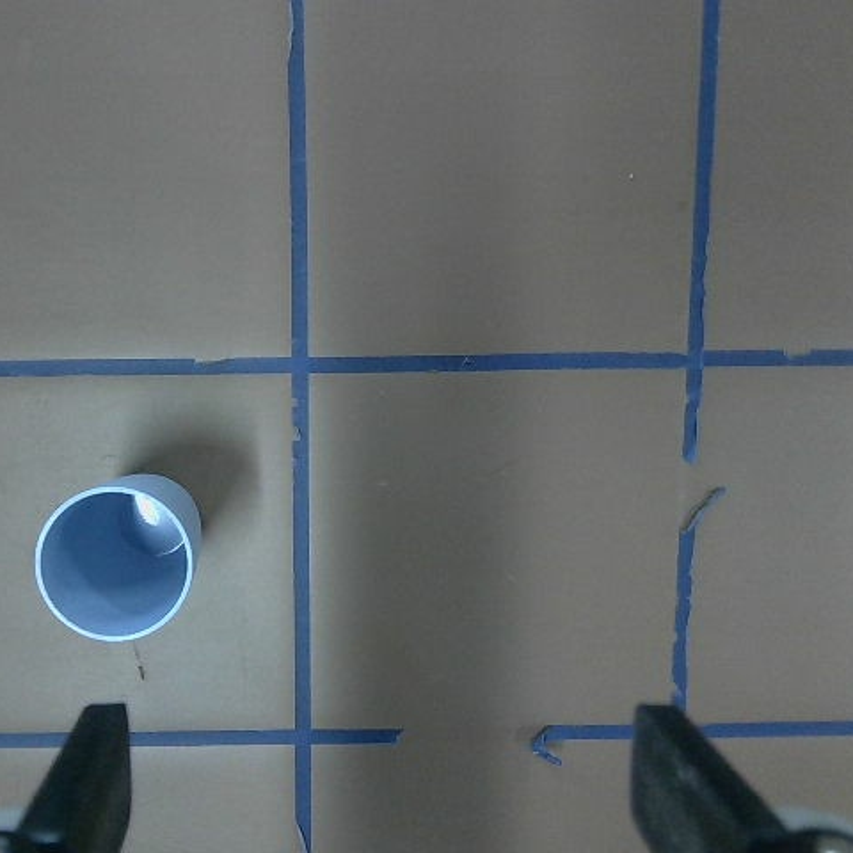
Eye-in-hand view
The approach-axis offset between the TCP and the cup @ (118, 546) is 34.7 cm.
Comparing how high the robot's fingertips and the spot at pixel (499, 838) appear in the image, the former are higher.
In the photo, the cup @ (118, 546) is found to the left of the gripper.
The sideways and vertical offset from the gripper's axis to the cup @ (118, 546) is 13.2 cm left and 5.2 cm down.
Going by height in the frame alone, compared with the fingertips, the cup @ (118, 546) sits higher.
